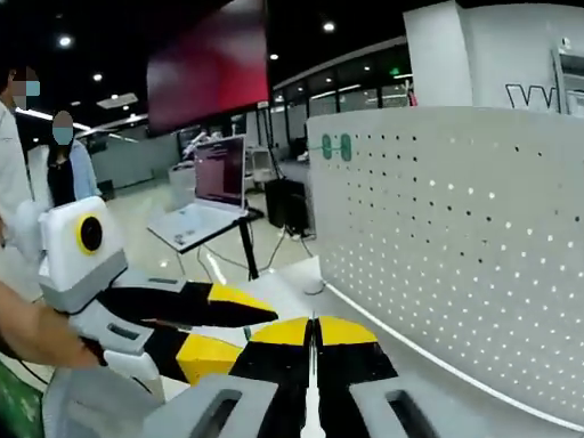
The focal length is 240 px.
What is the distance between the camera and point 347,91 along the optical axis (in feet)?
13.08

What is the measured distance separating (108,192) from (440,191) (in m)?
6.63

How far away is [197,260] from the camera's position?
239.9cm

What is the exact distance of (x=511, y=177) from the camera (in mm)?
154

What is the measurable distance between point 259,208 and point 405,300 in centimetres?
338.5

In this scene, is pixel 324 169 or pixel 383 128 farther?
pixel 324 169

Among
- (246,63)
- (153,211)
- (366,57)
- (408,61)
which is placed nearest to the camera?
(246,63)

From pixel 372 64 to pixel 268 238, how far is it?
3.31 metres

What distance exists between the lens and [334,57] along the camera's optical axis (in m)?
3.71

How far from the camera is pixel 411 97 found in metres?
2.14

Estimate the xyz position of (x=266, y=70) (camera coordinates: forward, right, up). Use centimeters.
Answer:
(49.2, -6.8, 35.1)

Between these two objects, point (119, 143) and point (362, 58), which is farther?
point (119, 143)

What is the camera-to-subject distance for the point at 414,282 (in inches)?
12.06

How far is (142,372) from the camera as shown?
0.302 feet

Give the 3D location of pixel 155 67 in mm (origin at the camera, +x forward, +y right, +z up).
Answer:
(698, -556, 578)

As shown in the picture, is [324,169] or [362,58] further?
[362,58]

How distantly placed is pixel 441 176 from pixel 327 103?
4.74 metres

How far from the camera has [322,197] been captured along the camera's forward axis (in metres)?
0.47

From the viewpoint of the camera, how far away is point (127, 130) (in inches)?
182.82

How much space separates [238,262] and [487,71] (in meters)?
3.26

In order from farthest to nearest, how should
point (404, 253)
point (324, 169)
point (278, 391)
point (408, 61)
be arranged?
point (408, 61), point (324, 169), point (404, 253), point (278, 391)

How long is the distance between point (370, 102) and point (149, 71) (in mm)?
3784

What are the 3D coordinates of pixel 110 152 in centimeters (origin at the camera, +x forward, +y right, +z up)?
(455.5, -457.6, 154.6)
